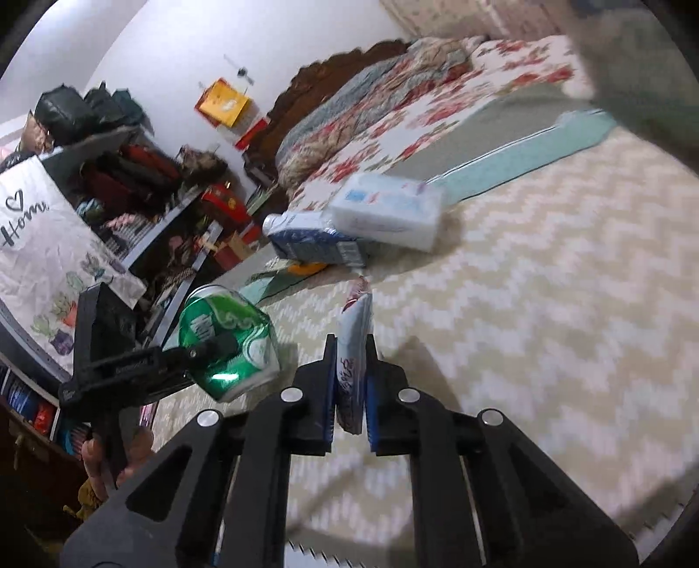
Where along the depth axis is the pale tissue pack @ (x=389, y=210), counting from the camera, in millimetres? 200 mm
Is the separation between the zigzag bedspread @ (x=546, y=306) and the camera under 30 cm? yes
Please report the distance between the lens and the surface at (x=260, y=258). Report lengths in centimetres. 57.6 cm
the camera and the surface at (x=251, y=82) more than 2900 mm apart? no
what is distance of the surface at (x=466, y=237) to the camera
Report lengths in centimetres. 20.7 cm
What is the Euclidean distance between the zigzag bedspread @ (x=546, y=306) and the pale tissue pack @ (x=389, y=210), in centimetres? 13.2 cm
